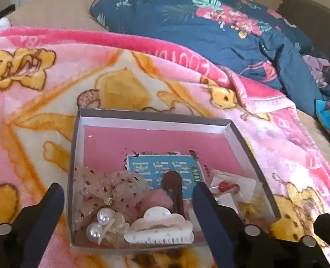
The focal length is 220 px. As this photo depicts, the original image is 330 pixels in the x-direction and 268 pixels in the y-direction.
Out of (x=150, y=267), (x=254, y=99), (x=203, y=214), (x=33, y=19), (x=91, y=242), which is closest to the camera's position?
(x=203, y=214)

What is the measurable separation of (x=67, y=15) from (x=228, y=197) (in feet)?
3.30

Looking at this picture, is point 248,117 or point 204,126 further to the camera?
point 248,117

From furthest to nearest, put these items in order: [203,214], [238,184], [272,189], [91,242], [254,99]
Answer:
[254,99], [272,189], [238,184], [91,242], [203,214]

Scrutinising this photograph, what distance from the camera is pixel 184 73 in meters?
0.56

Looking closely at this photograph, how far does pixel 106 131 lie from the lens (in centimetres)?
36.2

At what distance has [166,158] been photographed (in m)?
0.36

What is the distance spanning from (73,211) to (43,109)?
22.7 centimetres

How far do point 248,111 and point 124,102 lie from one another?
0.33 meters

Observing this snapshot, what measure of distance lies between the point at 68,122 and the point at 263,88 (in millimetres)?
559

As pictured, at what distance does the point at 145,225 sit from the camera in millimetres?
231

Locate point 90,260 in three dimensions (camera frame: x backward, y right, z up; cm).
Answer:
(-20.9, -8.0, -14.7)

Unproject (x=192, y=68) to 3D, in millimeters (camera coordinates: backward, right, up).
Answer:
(-579, 80, 179)

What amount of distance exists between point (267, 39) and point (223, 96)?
0.983ft

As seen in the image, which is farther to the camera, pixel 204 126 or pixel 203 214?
pixel 204 126

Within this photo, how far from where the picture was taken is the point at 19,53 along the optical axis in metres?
0.43

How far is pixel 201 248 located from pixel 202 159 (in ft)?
0.54

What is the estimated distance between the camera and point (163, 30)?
0.60 m

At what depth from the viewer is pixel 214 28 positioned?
1.936ft

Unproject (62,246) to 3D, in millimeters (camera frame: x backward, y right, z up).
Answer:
(-209, -115, -135)

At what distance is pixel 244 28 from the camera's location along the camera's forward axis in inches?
23.52

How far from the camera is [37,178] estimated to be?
25.8cm

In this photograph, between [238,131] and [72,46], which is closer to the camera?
[238,131]
